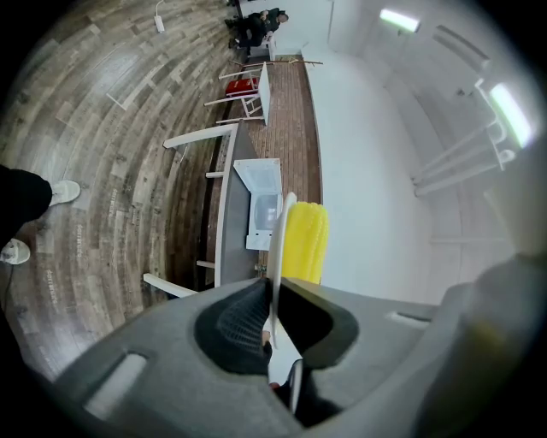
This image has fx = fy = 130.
The corn at column 305, row 243 — depth in centimeters? Approximately 13.4 cm
The spot at column 299, row 234 — depth in centimeters? Approximately 13.4 cm
The spot at column 191, row 143 — depth in centimeters? Approximately 115.6 cm
The spot at column 239, row 195 — depth in centimeters? Approximately 78.7 cm
